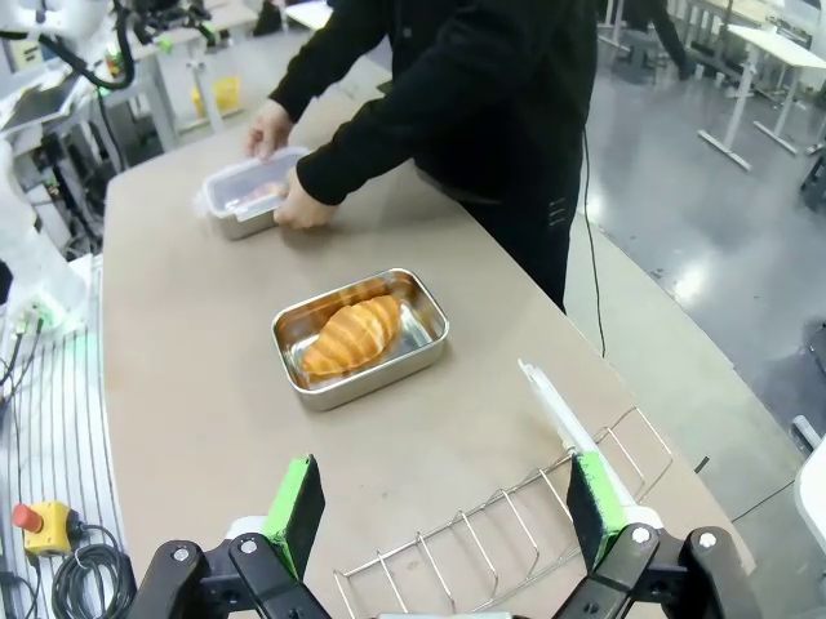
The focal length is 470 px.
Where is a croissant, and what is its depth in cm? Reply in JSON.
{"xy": [359, 329], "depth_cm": 52.9}
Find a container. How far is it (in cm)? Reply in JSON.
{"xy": [417, 319], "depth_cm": 58.5}
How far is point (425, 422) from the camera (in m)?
0.500
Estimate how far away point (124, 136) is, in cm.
210.2
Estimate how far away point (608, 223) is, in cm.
208.8
